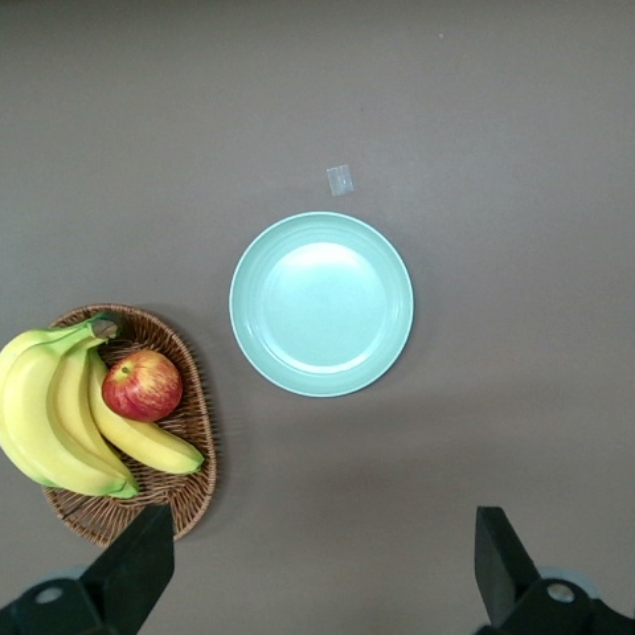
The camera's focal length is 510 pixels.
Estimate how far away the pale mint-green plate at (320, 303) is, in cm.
55.2
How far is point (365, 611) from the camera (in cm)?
59.6
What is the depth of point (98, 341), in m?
0.518
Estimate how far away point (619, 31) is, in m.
0.533
